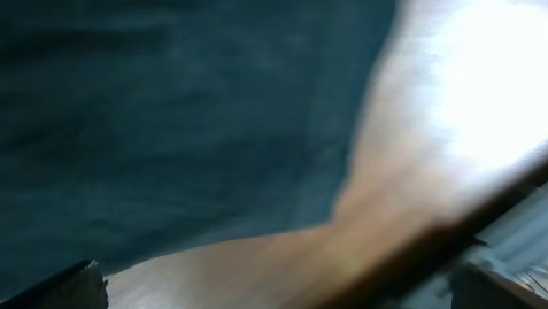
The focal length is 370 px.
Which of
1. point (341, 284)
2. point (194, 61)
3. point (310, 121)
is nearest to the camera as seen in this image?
point (194, 61)

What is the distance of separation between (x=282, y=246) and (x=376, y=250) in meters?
0.074

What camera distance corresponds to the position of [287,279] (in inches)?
11.39

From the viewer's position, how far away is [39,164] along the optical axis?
0.756ft

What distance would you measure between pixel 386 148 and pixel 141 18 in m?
0.175

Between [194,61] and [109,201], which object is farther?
[109,201]

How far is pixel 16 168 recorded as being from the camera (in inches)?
9.05

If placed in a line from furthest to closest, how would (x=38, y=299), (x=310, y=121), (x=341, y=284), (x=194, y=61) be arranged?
(x=341, y=284)
(x=310, y=121)
(x=194, y=61)
(x=38, y=299)

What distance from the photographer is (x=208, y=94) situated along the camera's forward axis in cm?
22.6

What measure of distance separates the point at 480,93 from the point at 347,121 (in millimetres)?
94

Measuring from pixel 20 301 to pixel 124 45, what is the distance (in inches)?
6.78

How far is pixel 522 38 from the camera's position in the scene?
0.773ft

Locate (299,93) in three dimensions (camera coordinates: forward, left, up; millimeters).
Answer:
(231, -16, 38)

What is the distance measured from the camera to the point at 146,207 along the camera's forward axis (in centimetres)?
24.3

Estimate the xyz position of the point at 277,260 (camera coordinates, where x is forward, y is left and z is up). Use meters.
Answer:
(0.281, -0.003, -0.079)

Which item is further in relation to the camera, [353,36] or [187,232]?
[187,232]

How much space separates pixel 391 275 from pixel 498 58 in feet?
0.585

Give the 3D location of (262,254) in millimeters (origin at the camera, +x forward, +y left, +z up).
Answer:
(278, 8, -74)

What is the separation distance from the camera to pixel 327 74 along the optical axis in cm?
22.9

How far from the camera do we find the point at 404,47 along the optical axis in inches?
9.09

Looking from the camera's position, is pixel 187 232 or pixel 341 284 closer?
pixel 187 232

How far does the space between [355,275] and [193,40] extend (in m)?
0.211

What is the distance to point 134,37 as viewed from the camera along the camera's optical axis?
0.211 meters
